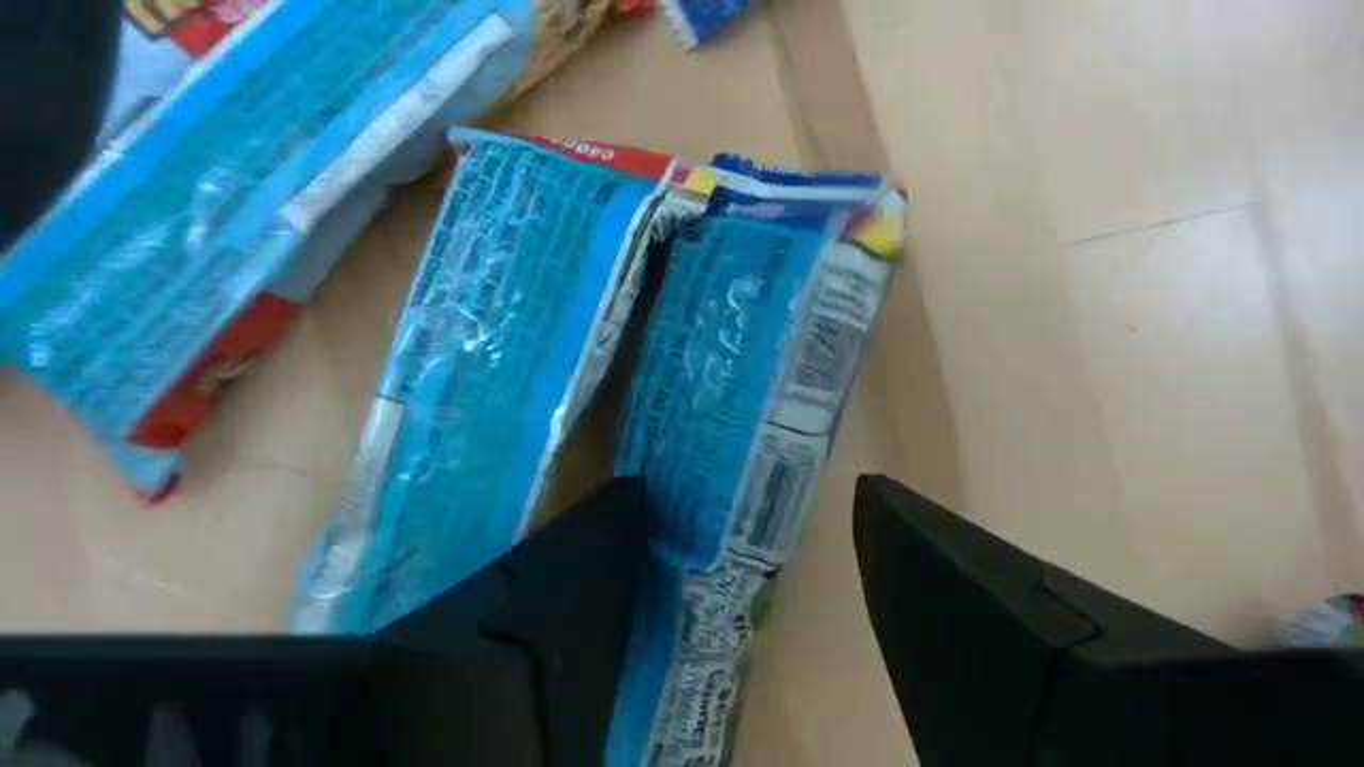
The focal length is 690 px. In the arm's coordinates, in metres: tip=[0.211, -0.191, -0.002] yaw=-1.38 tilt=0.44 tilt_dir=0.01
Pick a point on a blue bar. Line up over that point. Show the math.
Blue bar: at (759, 405)
Where the gripper would land: (750, 511)
Error right in the picture ~ -0.001 m
Error up in the picture ~ 0.015 m
Picture right, in the arm's axes = (cos(yaw), sin(yaw)) = (cos(-1.38), sin(-1.38)) = (0.190, -0.982)
Picture up, in the arm's axes = (-sin(yaw), cos(yaw)) = (0.982, 0.190)
Move = error right * picture right + error up * picture up = -0.001 * (0.190, -0.982) + 0.015 * (0.982, 0.190) = (0.015, 0.004) m
Target = tip + move = (0.211, -0.191) + (0.015, 0.004) = (0.226, -0.187) m
Distance to move = sqrt(0.015**2 + 0.004**2) = 0.016 m
Lined up before the move (within 0.02 m)? 0.016 < 0.02, so yes
